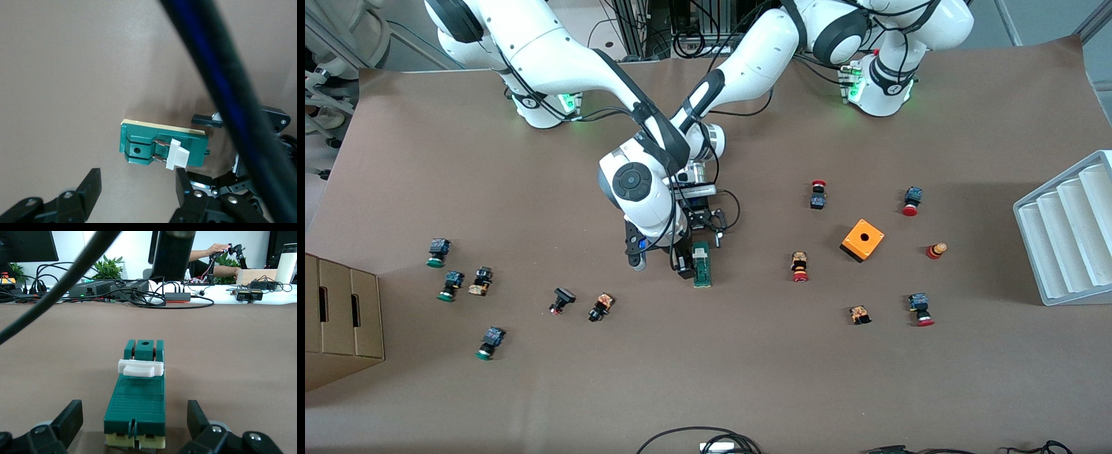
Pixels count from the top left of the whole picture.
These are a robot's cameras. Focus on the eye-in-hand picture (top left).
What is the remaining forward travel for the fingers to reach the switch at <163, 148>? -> The switch at <163, 148>: 0.075 metres.
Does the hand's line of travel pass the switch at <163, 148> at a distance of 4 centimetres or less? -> yes
